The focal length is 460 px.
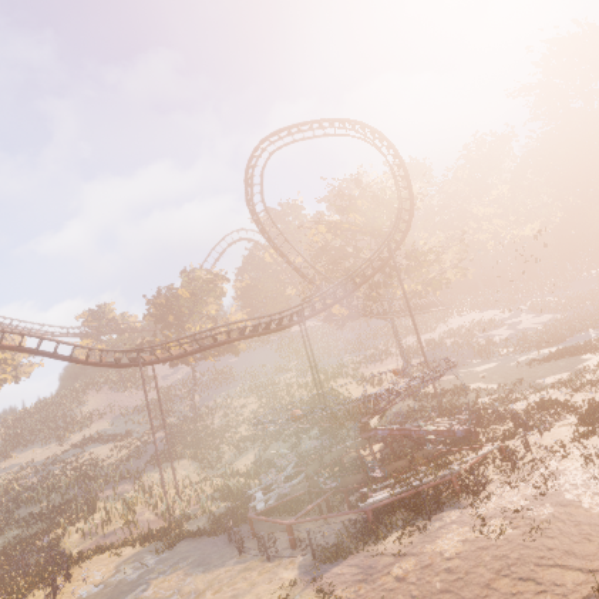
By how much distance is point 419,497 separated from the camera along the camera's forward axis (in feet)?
57.0

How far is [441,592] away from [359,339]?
61871 millimetres

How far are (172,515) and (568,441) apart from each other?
2024cm

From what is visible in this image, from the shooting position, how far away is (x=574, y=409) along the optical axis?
2085cm

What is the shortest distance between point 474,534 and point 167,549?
579 inches

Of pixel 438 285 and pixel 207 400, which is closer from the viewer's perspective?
pixel 438 285

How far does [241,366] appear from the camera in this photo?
70080mm

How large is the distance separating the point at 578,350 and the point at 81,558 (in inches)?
1323

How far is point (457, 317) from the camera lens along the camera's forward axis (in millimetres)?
68849

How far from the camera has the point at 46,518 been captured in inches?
1349

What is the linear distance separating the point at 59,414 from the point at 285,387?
104ft

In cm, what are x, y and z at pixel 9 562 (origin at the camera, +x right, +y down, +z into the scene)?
(-1425, 1297, 2657)

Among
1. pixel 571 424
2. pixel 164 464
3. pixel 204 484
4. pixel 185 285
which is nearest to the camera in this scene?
pixel 571 424

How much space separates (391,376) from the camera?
44.5 m

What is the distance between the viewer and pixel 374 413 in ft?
67.4

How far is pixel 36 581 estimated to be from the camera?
23.8 m

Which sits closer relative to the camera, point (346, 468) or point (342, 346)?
point (346, 468)

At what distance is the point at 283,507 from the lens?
72.4ft

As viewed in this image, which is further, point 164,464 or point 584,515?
point 164,464

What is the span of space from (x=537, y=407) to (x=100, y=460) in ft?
127

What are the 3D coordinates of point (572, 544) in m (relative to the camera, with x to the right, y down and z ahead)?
(6.77, 5.98, 11.11)

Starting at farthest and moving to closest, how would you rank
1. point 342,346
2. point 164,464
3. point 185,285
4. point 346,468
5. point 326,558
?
point 342,346 > point 185,285 > point 164,464 > point 346,468 > point 326,558

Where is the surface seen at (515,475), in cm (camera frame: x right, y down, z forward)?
(767, 614, 1585)
